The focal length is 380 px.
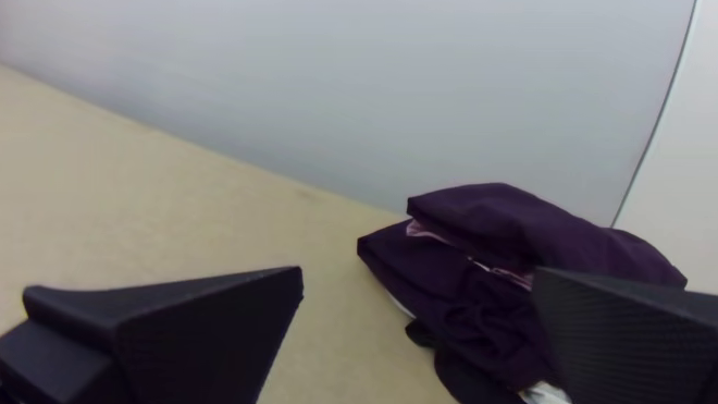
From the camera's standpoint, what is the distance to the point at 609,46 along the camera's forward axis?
1.731 ft

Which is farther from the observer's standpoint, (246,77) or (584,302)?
(246,77)

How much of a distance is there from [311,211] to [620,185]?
1.988ft

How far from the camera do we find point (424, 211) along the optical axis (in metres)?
0.348

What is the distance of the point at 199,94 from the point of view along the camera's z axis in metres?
0.582

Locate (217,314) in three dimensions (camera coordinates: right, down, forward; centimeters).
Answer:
(-2.9, 2.3, 7.0)

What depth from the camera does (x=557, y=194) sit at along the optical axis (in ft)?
2.079

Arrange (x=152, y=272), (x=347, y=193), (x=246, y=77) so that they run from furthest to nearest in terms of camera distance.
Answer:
(x=347, y=193)
(x=246, y=77)
(x=152, y=272)

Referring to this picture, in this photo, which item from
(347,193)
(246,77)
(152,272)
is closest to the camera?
(152,272)

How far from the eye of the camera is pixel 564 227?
0.257 metres

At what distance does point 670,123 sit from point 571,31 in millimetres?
297

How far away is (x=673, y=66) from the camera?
20.74 inches

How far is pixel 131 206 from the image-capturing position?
34.4 centimetres

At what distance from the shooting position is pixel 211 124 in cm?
59.9

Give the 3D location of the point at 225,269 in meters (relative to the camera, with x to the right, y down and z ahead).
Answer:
(-0.121, 0.060, 0.317)

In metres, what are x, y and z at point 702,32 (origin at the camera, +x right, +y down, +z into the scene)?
(0.687, -0.348, 0.458)

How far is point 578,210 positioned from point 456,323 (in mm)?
504

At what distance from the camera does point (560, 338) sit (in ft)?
0.271

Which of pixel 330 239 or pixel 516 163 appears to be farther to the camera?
pixel 516 163

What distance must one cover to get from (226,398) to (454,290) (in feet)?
0.874

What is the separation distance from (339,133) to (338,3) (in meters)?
0.211

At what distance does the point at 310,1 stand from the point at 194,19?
20.7 cm

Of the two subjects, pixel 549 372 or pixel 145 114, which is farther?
pixel 145 114
